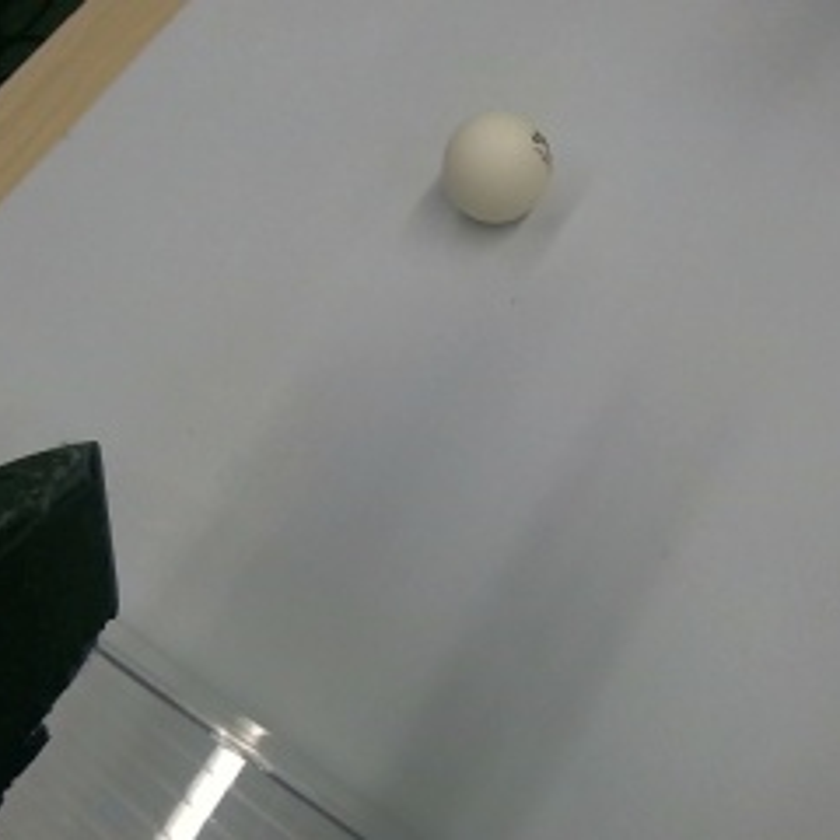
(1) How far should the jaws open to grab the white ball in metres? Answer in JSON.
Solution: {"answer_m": 0.040}
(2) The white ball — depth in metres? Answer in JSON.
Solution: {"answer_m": 0.271}
